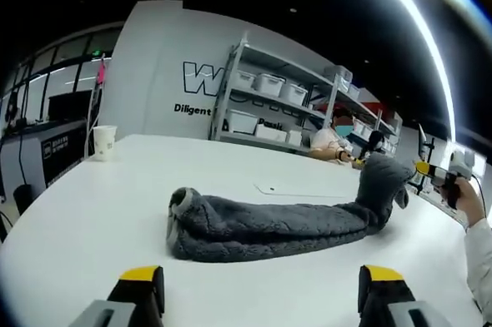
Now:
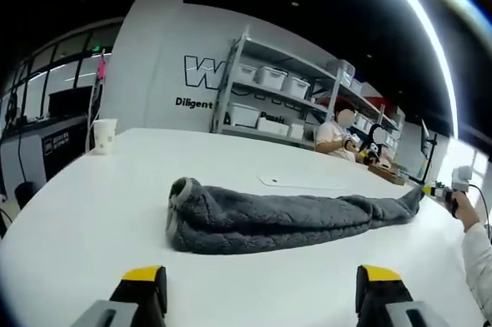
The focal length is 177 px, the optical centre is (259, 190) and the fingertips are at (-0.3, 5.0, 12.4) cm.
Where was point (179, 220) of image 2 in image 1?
[180, 230]
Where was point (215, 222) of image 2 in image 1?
[214, 231]
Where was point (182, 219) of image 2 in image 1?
[182, 228]
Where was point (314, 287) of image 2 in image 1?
[312, 294]
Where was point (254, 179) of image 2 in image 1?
[252, 187]
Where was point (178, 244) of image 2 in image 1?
[178, 252]
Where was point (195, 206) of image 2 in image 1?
[195, 216]
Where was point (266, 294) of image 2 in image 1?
[265, 300]
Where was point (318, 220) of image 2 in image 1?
[315, 229]
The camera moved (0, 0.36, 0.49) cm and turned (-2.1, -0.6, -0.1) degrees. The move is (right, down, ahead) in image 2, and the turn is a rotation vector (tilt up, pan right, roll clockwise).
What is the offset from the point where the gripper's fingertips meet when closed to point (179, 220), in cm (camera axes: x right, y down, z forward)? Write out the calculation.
Match in image 1: (180, 230)
Lens distortion: small
Without the rotation = (180, 230) rotated by (2.1, 0.6, 0.1) degrees = (183, 223)
Disparity in x = 183 − 179 = 4 px, too small to triangulate
Depth by eye ≈ 15.5 cm
Right of the camera ≈ -7.6 cm
Down from the camera ≈ 2.9 cm
Offset = (right, down, depth) − fingertips = (-7.6, 2.9, 15.5) − (-0.3, 5.0, 12.4) = (-7.3, -2.1, 3.1) cm
Between the fingers? no
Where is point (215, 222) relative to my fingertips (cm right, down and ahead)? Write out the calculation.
Match in image 1: (214, 231)
Lens distortion: small
Without the rotation = (214, 231) rotated by (2.1, 0.6, 0.1) degrees = (216, 224)
Disparity in y = 224 − 222 = 2 px, too small to triangulate
Depth by eye ≈ 16.6 cm
Right of the camera ≈ -4.3 cm
Down from the camera ≈ 3.1 cm
Offset = (right, down, depth) − fingertips = (-4.3, 3.1, 16.6) − (-0.3, 5.0, 12.4) = (-4.0, -1.9, 4.2) cm
Between the fingers? no
